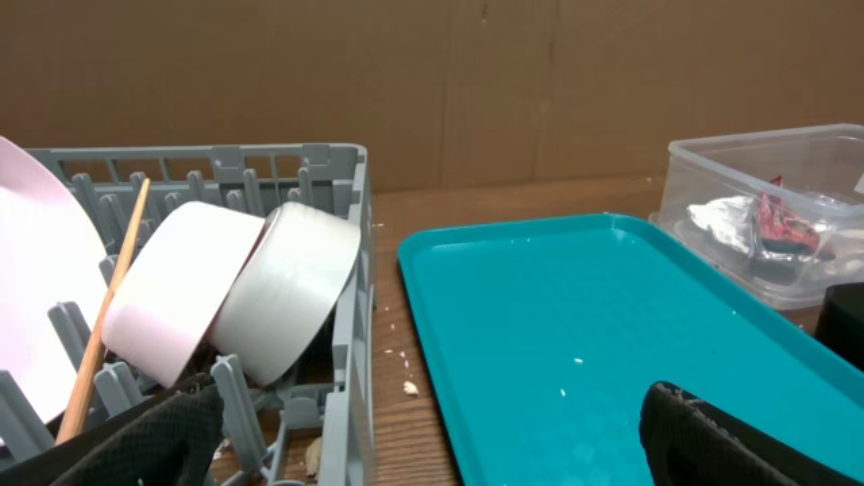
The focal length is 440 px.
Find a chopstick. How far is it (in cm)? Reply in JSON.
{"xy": [73, 423], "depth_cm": 21.5}
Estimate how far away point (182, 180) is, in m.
0.479
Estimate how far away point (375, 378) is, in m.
0.323
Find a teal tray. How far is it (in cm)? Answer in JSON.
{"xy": [571, 309], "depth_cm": 39.1}
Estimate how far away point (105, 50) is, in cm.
47.7
